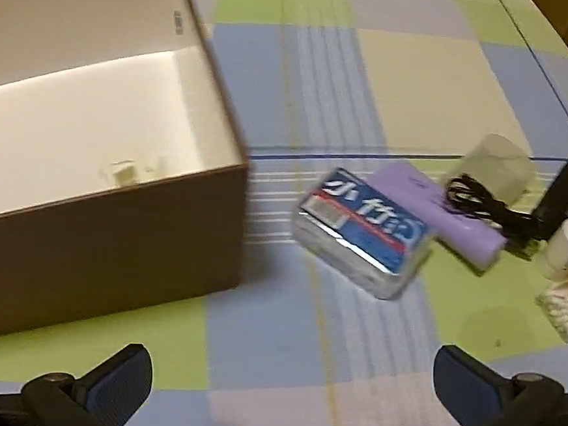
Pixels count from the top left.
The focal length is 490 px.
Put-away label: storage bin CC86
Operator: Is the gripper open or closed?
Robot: The gripper is open, with its two fingers spread wide apart.
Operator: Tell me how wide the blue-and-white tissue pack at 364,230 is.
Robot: 2.3 in
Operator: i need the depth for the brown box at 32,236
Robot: 7.5 in
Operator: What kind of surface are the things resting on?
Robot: A multicoloured checked cloth
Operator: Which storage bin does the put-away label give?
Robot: Bin CC86
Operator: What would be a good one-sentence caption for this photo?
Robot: A gripper reaches over a cloth holding an open box and a cluster of small items.
